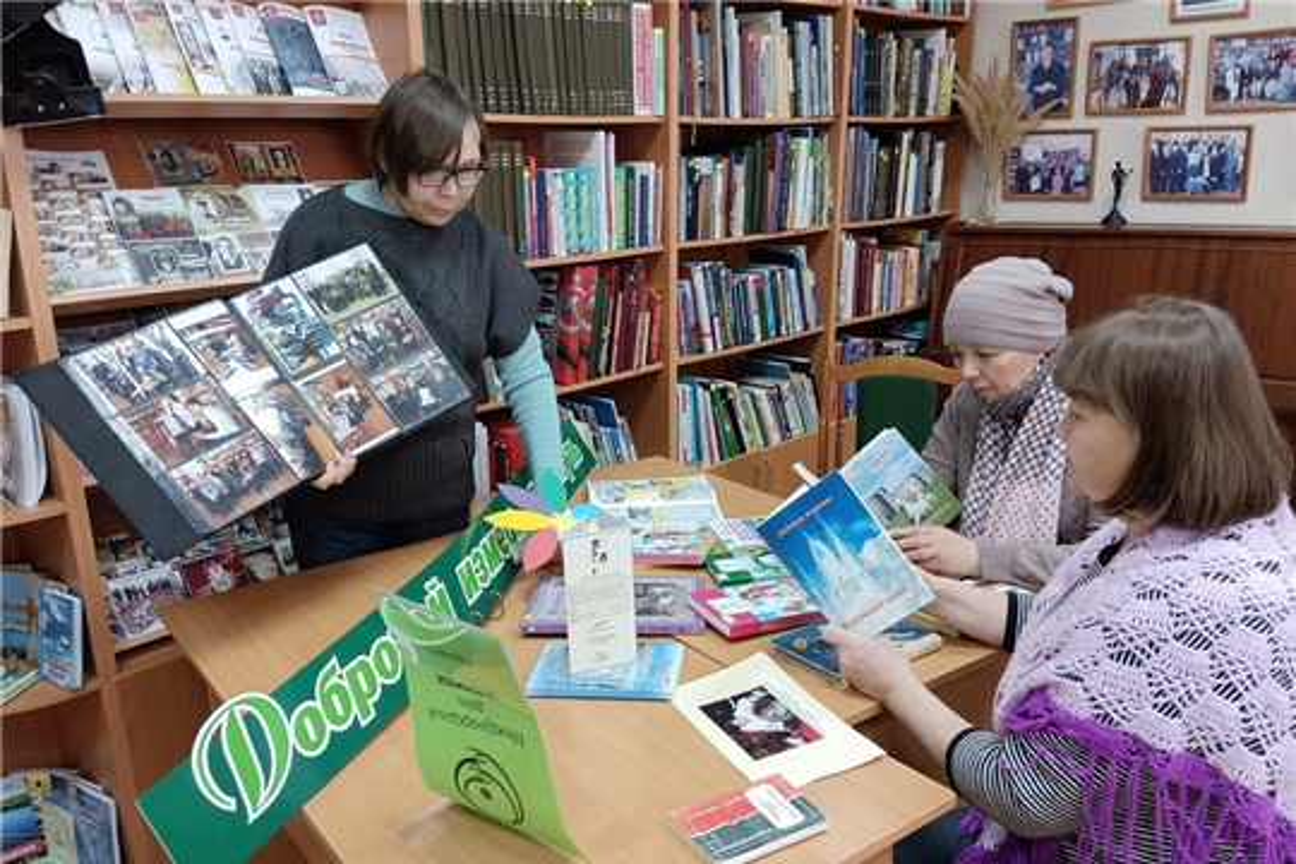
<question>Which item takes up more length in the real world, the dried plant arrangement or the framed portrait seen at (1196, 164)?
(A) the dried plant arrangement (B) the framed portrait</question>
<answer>(A)</answer>
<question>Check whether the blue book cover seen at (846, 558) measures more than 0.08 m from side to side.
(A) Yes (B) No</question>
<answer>(A)</answer>
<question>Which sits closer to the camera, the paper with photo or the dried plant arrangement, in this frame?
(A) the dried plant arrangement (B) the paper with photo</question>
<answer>(B)</answer>
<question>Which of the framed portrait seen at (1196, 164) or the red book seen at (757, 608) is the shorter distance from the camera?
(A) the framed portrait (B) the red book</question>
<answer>(B)</answer>
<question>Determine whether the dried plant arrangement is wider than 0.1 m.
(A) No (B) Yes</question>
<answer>(B)</answer>
